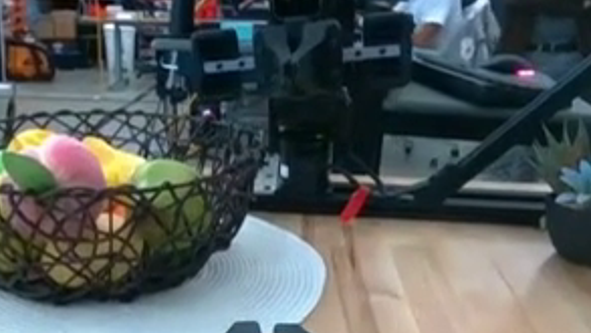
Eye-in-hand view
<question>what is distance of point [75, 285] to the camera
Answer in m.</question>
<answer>0.386 m</answer>
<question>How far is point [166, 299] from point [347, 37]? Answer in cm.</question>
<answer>28.3 cm</answer>
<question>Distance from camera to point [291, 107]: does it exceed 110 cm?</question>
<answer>no</answer>
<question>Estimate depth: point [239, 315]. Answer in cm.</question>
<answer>39.3 cm</answer>
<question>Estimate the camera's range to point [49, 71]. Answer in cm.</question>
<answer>405.1 cm</answer>
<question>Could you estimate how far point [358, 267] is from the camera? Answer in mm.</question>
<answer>459 mm</answer>
